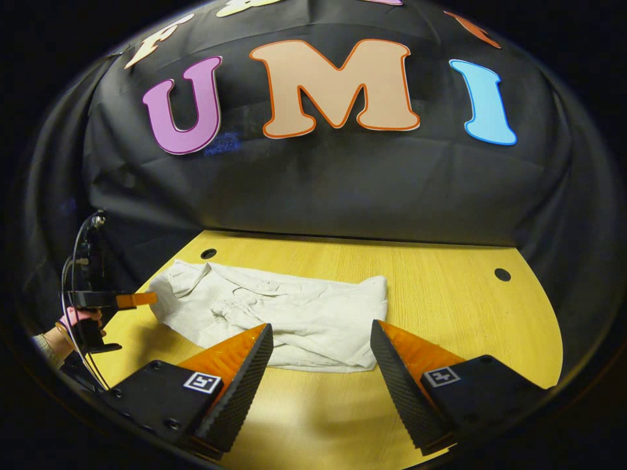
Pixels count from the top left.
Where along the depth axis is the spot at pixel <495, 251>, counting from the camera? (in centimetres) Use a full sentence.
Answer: Relative to the camera, the spot at pixel <495, 251> sits at a depth of 47.8 cm.
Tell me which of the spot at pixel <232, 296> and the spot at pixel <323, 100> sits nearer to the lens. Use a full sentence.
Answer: From the camera's viewpoint, the closer of the spot at pixel <232, 296> and the spot at pixel <323, 100> is the spot at pixel <323, 100>.
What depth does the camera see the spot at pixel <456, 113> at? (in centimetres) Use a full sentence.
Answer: The distance from the camera to the spot at pixel <456, 113> is 33.2 cm.
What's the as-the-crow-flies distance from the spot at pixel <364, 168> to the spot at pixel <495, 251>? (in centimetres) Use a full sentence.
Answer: Taking depth into account, the spot at pixel <364, 168> and the spot at pixel <495, 251> are 51.9 cm apart.
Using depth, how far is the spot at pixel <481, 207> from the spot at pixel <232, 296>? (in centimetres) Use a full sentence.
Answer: The actual distance between the spot at pixel <481, 207> and the spot at pixel <232, 296> is close to 71.9 cm.
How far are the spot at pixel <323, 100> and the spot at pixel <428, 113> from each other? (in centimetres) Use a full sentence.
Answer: The real-world distance between the spot at pixel <323, 100> and the spot at pixel <428, 113> is approximately 25.0 cm.
